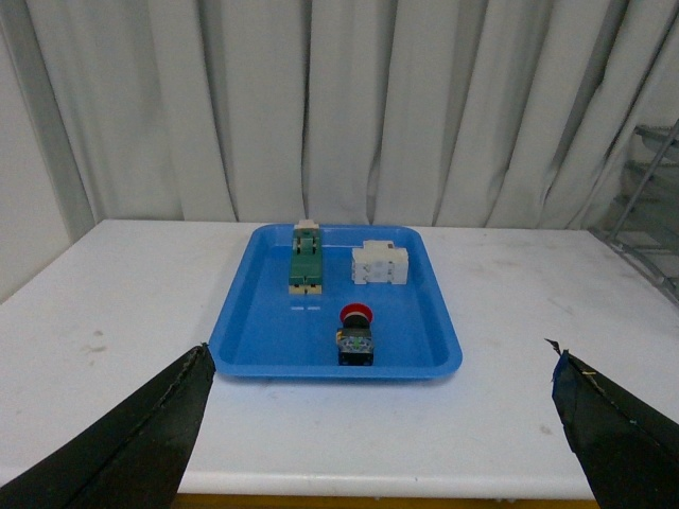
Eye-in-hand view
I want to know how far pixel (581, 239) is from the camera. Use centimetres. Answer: 73.6 centimetres
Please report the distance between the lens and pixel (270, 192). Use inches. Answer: 27.8 inches
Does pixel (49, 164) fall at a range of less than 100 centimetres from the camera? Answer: Yes
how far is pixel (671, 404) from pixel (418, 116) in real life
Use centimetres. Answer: 46.4 centimetres
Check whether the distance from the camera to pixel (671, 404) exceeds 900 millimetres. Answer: No
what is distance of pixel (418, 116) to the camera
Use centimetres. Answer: 62.1 centimetres
